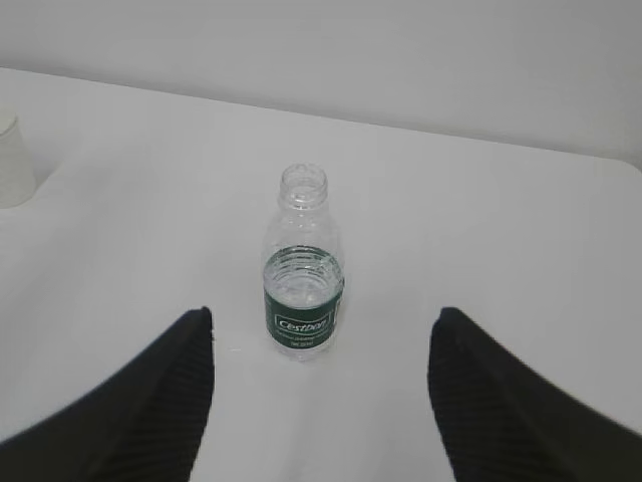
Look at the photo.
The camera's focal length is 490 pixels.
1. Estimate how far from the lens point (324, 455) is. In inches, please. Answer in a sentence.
The camera is separated from point (324, 455) by 13.9in.
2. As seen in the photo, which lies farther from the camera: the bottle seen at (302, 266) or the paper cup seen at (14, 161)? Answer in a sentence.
Comparing the paper cup seen at (14, 161) and the bottle seen at (302, 266), the more distant object is the paper cup.
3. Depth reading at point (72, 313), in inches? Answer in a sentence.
The camera depth at point (72, 313) is 16.8in.
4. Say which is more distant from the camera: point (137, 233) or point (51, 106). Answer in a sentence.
Between point (137, 233) and point (51, 106), the one lying at greater depth is point (51, 106).
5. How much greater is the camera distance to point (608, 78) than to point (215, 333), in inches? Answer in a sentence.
With point (215, 333) set to zero depth, point (608, 78) sits at 5.6in.
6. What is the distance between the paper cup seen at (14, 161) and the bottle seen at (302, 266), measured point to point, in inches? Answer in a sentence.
The vector from the paper cup seen at (14, 161) to the bottle seen at (302, 266) has a length of 13.7in.
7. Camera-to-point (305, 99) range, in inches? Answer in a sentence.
The range from the camera to point (305, 99) is 26.3in.
